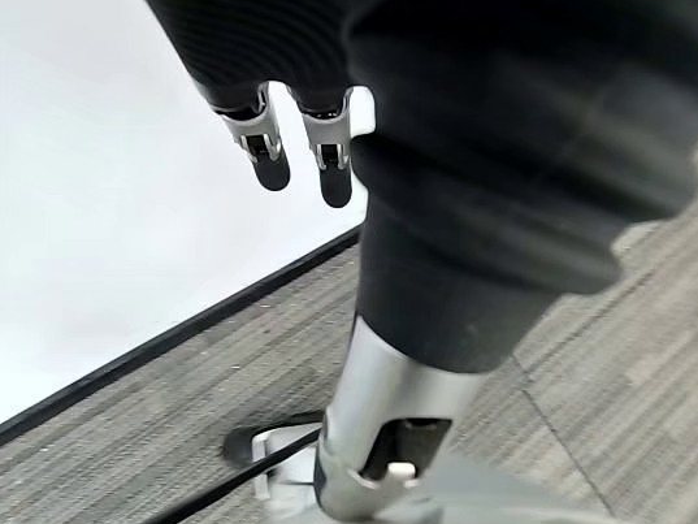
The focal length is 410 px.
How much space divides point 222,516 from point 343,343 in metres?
0.274

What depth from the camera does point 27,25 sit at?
0.265 m

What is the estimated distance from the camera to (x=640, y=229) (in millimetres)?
758

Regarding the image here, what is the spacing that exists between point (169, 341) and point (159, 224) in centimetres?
20.0

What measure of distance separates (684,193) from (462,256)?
3.5cm

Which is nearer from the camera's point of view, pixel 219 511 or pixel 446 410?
pixel 446 410

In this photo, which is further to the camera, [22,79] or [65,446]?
[65,446]

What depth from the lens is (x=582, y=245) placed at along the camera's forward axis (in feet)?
0.207

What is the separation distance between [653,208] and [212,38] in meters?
0.085

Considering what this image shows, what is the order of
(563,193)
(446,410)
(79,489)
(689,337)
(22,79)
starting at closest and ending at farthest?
(563,193) → (446,410) → (22,79) → (79,489) → (689,337)

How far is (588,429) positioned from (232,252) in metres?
0.600

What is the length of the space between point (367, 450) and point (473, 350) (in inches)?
1.40

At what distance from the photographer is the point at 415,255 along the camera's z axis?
2.61 inches

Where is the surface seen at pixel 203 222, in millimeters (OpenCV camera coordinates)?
(-156, -41, 451)

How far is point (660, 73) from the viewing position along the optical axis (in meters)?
0.050

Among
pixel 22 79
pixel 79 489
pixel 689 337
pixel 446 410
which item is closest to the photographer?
pixel 446 410

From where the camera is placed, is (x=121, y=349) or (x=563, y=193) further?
(x=121, y=349)

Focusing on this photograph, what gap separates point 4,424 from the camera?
0.492m

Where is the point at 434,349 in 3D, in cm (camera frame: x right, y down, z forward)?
(1.5, 1.6, 7.1)

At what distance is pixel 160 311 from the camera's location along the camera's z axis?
518mm

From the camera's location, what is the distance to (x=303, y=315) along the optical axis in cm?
60.1

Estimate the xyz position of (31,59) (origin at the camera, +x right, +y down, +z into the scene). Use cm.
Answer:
(-19.9, -12.7, 27.7)

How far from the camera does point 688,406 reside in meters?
0.653
